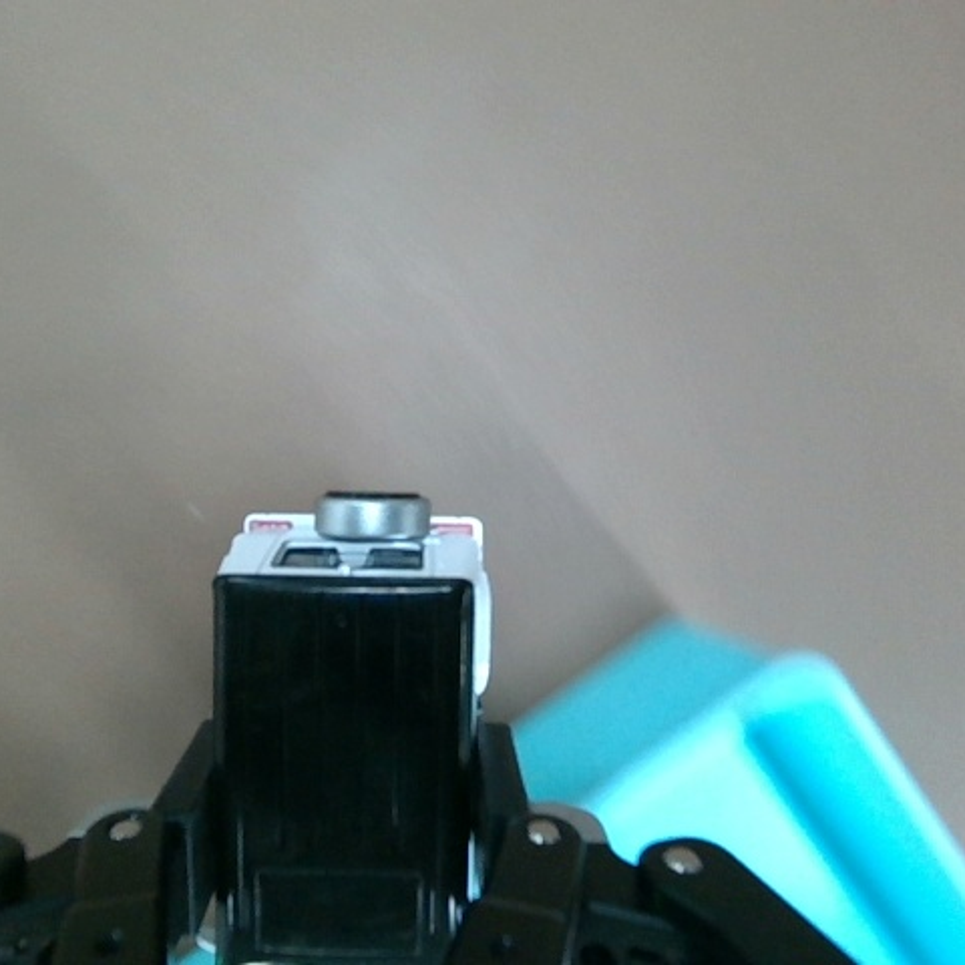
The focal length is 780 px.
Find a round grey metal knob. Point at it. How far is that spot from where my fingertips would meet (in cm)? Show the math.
Where the fingertips would meet: pixel (359, 768), depth ≈ 16.4 cm
Round grey metal knob: pixel (346, 513), depth ≈ 13.8 cm
Ahead = object depth - fingertip depth = 13.8 - 16.4 = -2.6 cm
Right of the fingertips ≈ -0.1 cm
Down from the fingertips ≈ -5.5 cm
Distance = √(ahead² + right² + down²) = √((-2.6)² + (-0.1)² + (-5.5)²) = 6.1 cm
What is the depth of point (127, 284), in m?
0.305
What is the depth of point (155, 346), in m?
0.307
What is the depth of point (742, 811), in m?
0.325
